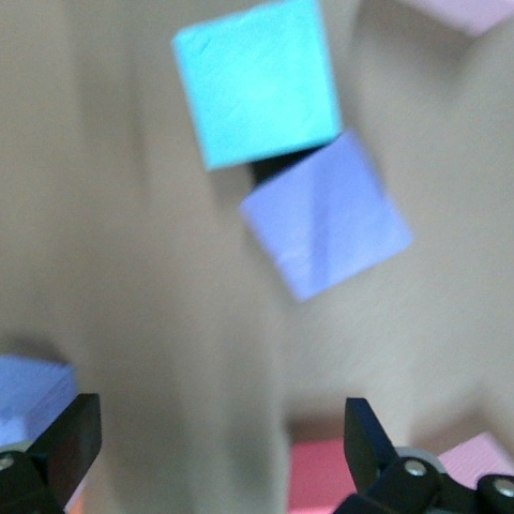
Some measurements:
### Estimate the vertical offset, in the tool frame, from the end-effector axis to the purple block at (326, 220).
Up 3.1 inches.

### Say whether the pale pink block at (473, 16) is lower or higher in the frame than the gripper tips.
Higher.

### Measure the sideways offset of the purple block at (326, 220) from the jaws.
Right 1.8 inches.

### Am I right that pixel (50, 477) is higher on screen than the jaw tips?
No.

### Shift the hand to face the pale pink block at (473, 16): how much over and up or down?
Right 4.5 inches, up 6.8 inches.

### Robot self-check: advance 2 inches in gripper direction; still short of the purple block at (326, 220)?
No.

